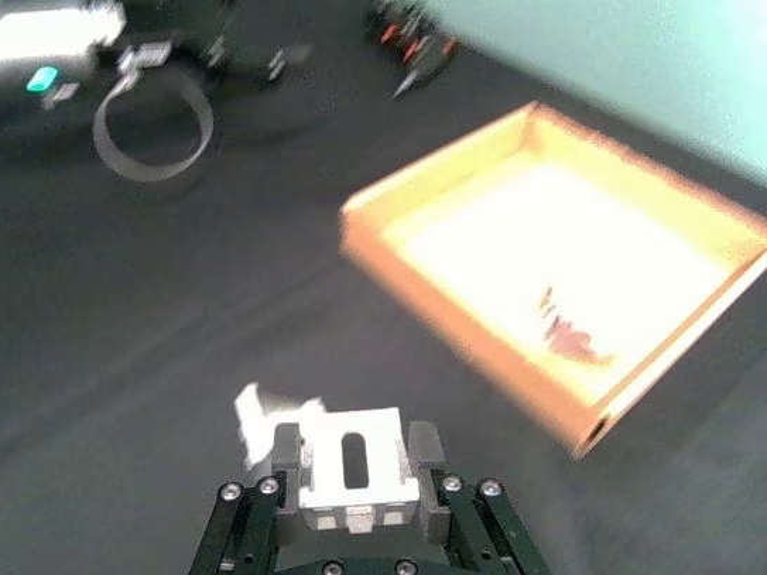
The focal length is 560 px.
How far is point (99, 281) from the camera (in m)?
0.374
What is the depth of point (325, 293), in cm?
36.6
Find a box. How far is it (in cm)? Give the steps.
Location: (571, 266)
Endpoints: (451, 144), (684, 349)
Span in pixels = sqrt((684 - 451)**2 + (349 - 144)**2) = 310 px
Physical span ~ 20.6 cm
Distance = focal length * physical span / span in pixels = 560 * 20.6 / 310 = 37.2 cm
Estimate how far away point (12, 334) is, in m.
0.344
